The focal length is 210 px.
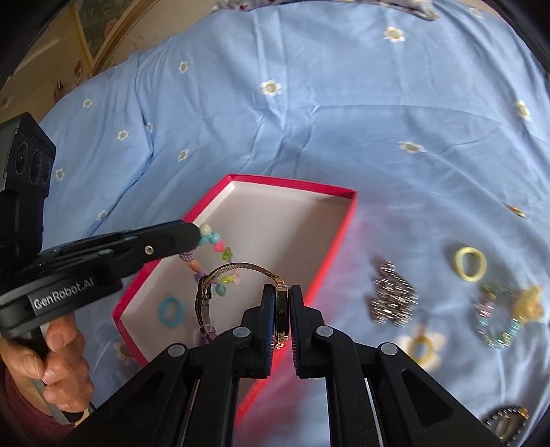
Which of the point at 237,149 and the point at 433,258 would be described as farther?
the point at 237,149

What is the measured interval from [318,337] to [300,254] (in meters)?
0.154

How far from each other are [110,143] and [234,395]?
0.895 meters

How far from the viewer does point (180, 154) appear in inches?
21.95

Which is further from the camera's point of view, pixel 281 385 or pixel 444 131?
pixel 444 131

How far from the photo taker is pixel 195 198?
1.258ft

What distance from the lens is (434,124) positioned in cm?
27.0

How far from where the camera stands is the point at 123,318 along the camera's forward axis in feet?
0.693

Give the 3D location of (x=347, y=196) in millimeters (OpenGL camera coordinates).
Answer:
(81, 47, -243)

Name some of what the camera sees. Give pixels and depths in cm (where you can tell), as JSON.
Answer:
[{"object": "blue ring", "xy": [170, 311]}, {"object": "wristwatch", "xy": [281, 309], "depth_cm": 10.7}, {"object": "yellow charm", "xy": [529, 305]}, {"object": "mesh strap", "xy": [219, 271]}, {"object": "yellow hair tie", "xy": [469, 263]}, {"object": "silver chain bracelet", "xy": [393, 299]}]

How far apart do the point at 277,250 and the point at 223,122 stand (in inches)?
16.31

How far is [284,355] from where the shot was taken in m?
0.157

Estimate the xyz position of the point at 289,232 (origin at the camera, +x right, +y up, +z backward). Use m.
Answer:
(0.011, 0.004, -0.251)

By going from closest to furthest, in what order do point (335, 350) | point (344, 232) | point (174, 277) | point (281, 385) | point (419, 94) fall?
point (335, 350) < point (281, 385) < point (344, 232) < point (174, 277) < point (419, 94)

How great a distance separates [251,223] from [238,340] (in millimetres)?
216

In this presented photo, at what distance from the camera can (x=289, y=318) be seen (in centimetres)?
10.3

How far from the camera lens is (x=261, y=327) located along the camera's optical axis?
0.081 meters

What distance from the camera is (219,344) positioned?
6.9cm
